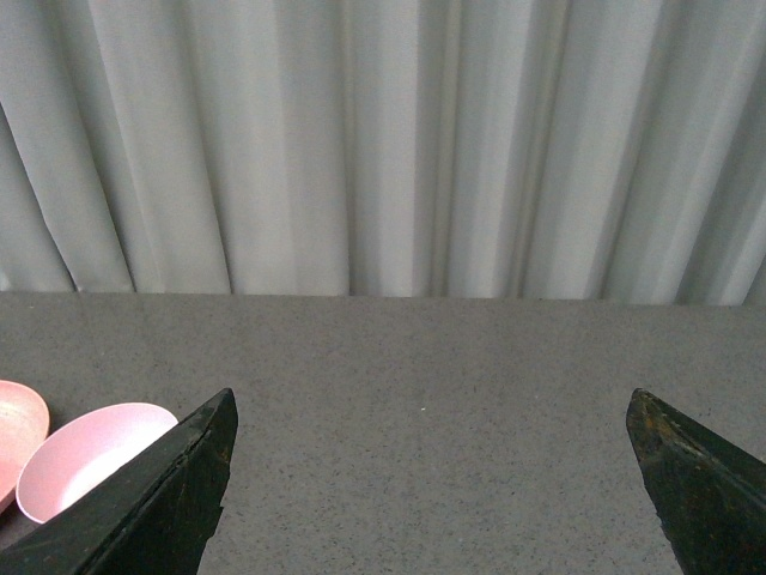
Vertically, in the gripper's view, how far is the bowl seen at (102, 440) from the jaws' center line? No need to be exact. down by 26 cm
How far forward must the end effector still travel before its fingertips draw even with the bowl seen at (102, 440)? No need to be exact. about 23 cm
